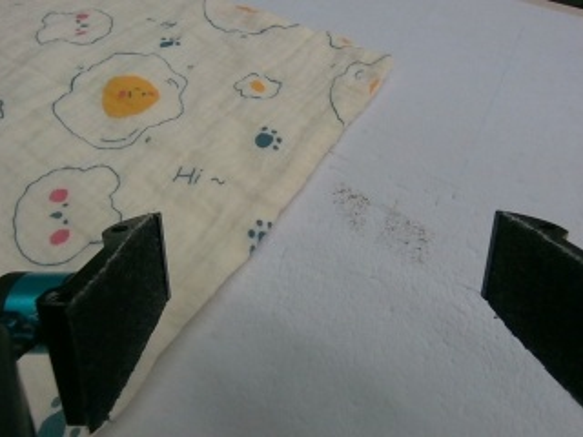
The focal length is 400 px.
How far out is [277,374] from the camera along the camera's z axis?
0.136 metres

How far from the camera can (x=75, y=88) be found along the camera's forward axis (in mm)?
231

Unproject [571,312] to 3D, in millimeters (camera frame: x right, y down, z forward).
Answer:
(52, 17, 74)

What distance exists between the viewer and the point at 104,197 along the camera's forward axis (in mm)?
180

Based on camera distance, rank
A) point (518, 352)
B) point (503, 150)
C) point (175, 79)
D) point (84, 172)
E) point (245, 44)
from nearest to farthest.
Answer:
point (518, 352)
point (84, 172)
point (503, 150)
point (175, 79)
point (245, 44)

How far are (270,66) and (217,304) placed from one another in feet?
0.554

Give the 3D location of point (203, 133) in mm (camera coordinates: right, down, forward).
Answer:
(-47, -45, 211)

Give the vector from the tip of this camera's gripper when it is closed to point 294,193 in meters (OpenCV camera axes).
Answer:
(-0.005, -0.018, 0.076)

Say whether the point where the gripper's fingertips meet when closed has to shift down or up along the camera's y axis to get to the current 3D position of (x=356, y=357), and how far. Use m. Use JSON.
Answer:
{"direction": "down", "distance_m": 0.043}

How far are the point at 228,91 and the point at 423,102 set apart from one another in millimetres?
117

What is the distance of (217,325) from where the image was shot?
0.146 meters

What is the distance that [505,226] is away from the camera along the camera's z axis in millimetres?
93

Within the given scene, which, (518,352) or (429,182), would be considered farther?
(429,182)

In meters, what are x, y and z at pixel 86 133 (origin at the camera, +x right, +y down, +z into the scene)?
(-0.108, -0.045, 0.207)

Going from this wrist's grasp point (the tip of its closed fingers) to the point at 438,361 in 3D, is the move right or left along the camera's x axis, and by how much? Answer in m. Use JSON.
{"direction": "right", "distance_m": 0.046}

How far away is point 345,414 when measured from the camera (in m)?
0.130

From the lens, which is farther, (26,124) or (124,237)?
(26,124)

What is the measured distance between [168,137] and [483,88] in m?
0.197

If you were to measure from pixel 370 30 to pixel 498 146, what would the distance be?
0.450 feet

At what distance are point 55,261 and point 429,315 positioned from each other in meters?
0.150

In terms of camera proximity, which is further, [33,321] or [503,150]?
[503,150]

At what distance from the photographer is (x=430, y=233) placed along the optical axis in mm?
178

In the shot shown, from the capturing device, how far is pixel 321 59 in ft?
0.866

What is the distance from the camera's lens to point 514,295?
9.0 centimetres

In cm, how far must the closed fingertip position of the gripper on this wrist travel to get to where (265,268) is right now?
5.4

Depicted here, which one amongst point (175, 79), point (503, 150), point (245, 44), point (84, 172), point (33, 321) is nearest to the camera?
point (33, 321)

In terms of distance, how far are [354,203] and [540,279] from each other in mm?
109
